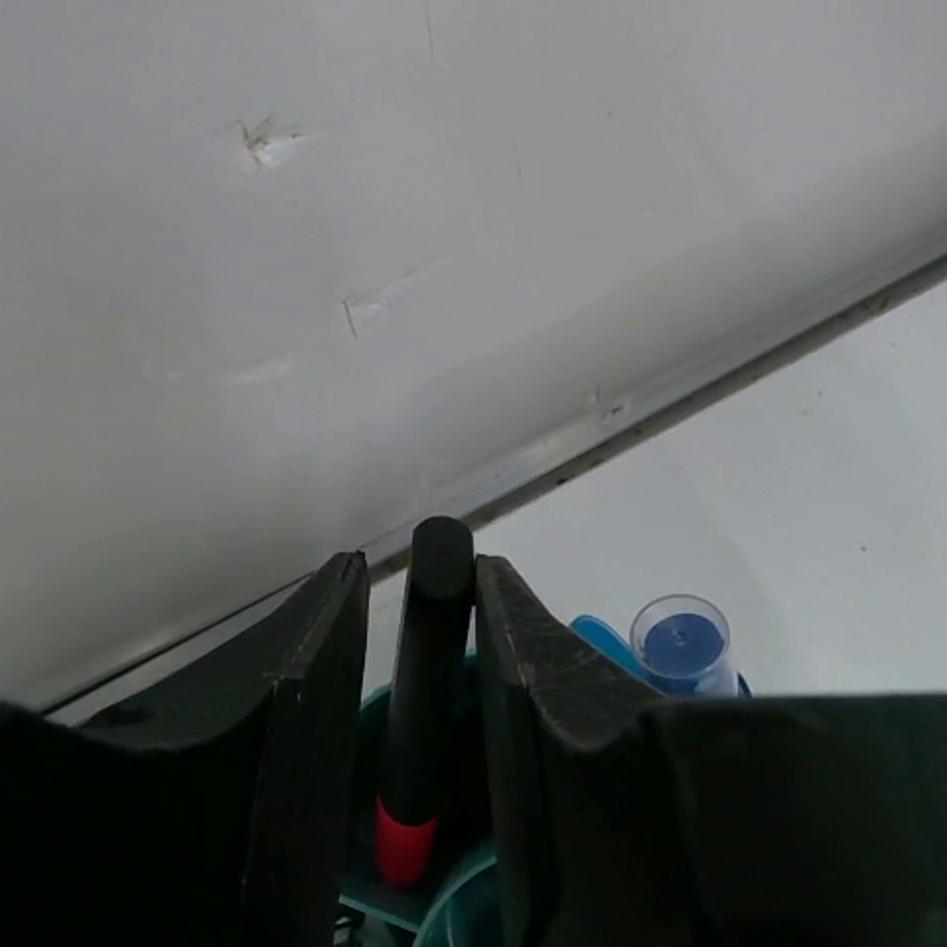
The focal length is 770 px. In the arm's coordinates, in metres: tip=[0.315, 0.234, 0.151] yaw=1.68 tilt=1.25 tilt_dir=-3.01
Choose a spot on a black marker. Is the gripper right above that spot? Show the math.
Black marker: pixel (401, 813)
Spot straight below the gripper: (419, 568)
Offset right in the picture ≈ -0.008 m
Offset up in the picture ≈ -0.045 m
Picture right, in the arm's axes = (cos(yaw), sin(yaw)) = (cos(1.68), sin(1.68)) = (-0.109, 0.994)
Picture up, in the arm's axes = (-sin(yaw), cos(yaw)) = (-0.994, -0.109)
Move = offset right · picture right + offset up · picture up = -0.008 · (-0.109, 0.994) + (-0.045) · (-0.994, -0.109) = (0.046, -0.003) m
New position = tip + move = (0.315, 0.234) + (0.046, -0.003) = (0.361, 0.231) m
Distance to move = √(0.046² + (-0.003)²) = 0.046 m
Lined up (within 0.02 m)? 0.046 ≥ 0.02, so no
